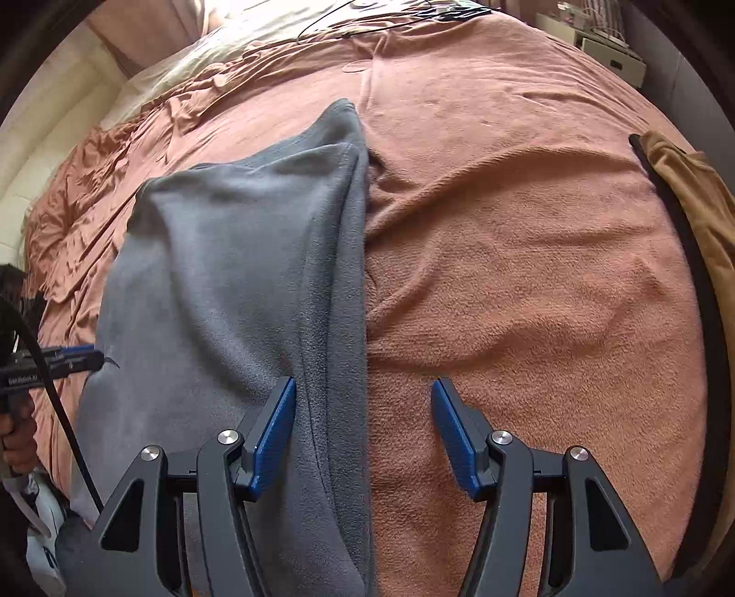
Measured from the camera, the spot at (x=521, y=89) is 19 cm away.
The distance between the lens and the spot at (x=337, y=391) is 12 cm.
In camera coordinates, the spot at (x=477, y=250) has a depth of 14 cm.
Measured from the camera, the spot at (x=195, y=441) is 12 cm away.
